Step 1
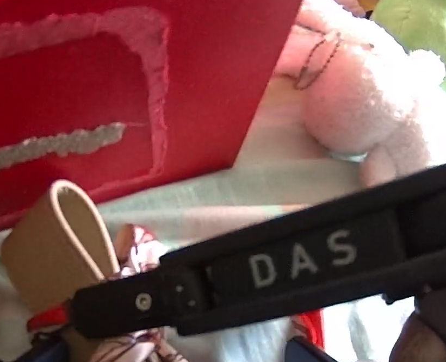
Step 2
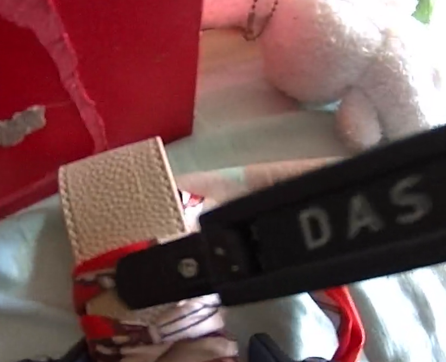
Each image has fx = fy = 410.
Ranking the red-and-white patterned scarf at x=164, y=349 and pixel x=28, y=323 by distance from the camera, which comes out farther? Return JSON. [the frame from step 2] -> {"estimate": "pixel x=28, y=323"}
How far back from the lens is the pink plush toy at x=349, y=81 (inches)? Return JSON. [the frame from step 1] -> {"estimate_in": 8.1}
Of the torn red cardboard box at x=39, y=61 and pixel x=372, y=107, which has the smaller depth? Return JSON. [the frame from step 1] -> {"estimate": "torn red cardboard box at x=39, y=61"}
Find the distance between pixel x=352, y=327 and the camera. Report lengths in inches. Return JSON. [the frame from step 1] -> {"estimate_in": 8.0}
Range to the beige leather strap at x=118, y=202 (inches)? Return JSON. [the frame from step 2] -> {"estimate_in": 5.1}
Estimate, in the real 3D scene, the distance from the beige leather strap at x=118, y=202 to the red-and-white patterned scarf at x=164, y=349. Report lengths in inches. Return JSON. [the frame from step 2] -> {"estimate_in": 1.9}
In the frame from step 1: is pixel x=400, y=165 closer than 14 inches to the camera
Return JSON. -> {"estimate": true}
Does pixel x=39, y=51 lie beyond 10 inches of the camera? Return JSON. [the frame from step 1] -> {"estimate": false}
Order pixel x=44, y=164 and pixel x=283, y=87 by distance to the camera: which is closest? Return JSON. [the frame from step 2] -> {"estimate": "pixel x=44, y=164"}
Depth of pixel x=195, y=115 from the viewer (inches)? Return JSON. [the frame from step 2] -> {"estimate_in": 8.6}
